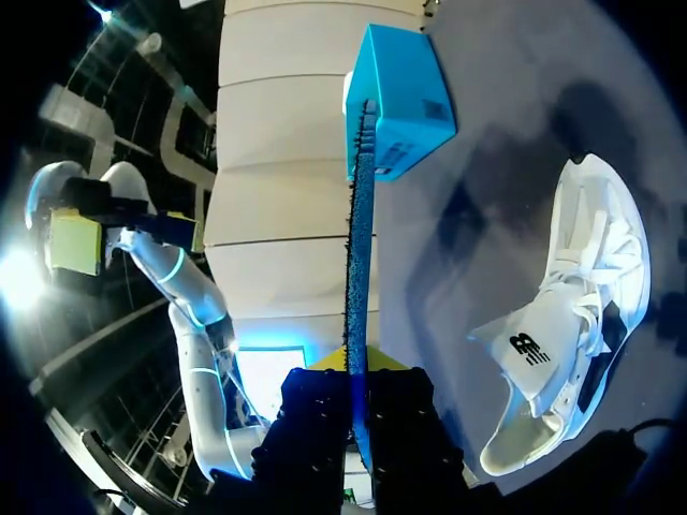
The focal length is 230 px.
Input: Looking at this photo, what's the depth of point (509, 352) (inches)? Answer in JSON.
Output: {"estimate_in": 3.1}
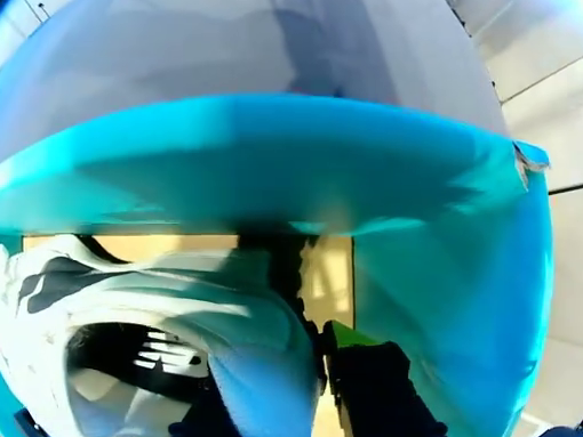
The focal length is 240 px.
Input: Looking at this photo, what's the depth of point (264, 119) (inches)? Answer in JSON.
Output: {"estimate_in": 1.3}
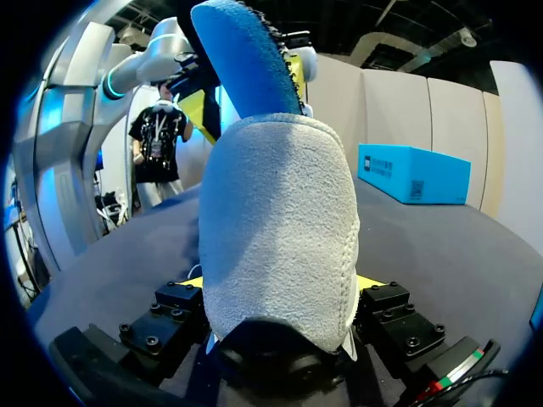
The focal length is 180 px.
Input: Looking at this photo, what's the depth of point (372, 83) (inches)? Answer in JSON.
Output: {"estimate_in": 56.8}
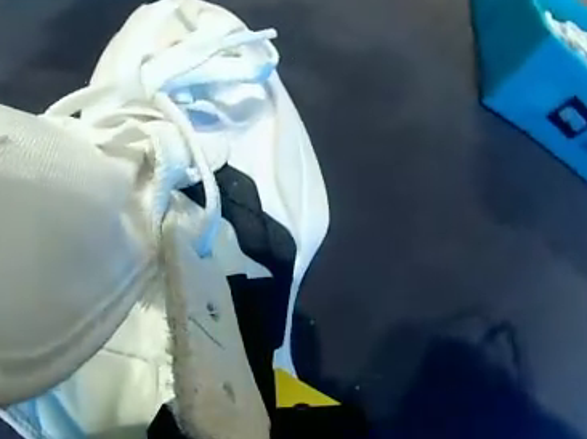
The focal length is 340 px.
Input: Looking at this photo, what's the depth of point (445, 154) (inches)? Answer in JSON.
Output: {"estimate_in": 12.3}
